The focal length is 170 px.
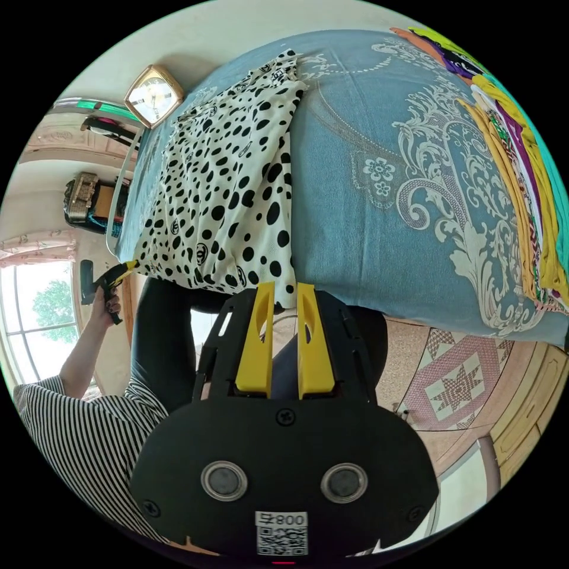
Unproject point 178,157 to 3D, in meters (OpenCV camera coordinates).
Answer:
(-0.334, -0.400, 0.346)

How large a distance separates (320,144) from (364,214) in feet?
0.436

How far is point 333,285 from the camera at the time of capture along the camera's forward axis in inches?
7.66

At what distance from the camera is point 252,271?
0.753 feet

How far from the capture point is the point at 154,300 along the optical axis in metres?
0.369

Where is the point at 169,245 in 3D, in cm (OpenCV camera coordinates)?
(-27.9, -10.4, 32.9)

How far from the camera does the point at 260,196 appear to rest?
0.221 m

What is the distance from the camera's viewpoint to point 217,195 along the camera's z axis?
258mm

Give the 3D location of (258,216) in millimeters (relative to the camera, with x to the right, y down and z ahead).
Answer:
(-42, -104, 223)

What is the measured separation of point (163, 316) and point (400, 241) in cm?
51.3

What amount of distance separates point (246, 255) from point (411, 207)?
224 mm

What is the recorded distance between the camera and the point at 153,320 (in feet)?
1.155

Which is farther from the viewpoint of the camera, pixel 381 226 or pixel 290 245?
pixel 290 245

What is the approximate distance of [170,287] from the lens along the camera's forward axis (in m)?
0.391

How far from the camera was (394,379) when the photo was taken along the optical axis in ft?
2.092

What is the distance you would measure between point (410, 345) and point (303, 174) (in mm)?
786

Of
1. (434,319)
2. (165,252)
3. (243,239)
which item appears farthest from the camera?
(165,252)

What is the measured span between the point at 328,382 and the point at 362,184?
0.696 feet

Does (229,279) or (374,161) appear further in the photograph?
(229,279)

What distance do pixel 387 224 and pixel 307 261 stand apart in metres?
0.105

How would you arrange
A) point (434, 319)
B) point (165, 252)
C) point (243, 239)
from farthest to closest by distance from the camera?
point (165, 252) > point (243, 239) > point (434, 319)

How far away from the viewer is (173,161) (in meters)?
0.344

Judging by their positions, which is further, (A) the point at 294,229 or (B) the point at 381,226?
(A) the point at 294,229
